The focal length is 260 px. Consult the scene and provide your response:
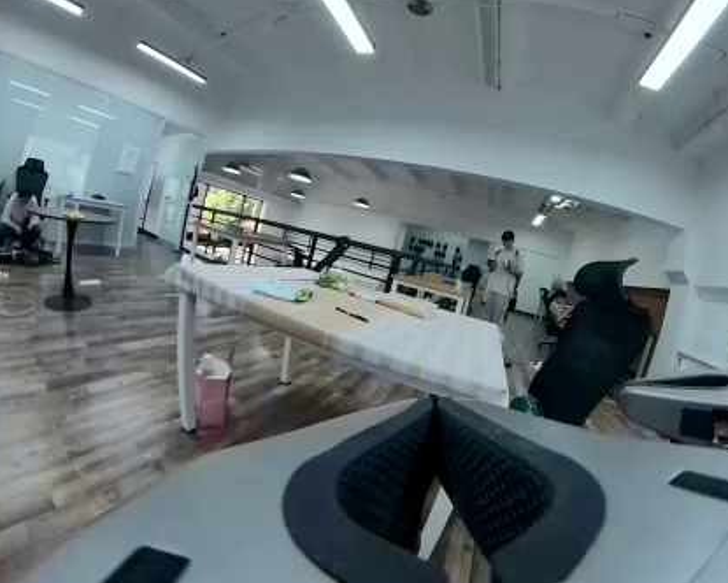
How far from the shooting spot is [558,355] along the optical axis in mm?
907

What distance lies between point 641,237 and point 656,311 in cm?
134.8

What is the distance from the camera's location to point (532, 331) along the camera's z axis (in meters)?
4.430

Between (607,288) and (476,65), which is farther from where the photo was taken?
(476,65)

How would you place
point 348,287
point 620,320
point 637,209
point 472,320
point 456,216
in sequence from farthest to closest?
point 456,216 > point 637,209 > point 348,287 > point 472,320 > point 620,320

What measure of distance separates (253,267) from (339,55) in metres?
4.025

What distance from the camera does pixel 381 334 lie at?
0.798 m

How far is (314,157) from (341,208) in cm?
171.3

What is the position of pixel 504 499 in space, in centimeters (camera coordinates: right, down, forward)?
(3.7, 6.2, 5.9)

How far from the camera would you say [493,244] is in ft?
16.302

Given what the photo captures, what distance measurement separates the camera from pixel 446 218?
5288 mm

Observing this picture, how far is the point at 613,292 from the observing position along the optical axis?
661 millimetres

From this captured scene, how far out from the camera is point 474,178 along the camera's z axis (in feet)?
10.476

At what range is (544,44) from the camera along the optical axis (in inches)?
71.53

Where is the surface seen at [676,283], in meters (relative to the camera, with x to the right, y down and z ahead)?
(4.146, -0.032, 2.042)

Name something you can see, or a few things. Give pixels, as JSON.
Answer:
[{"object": "table", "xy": [399, 325]}]

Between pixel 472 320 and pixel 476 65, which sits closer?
pixel 472 320

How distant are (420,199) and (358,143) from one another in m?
2.167
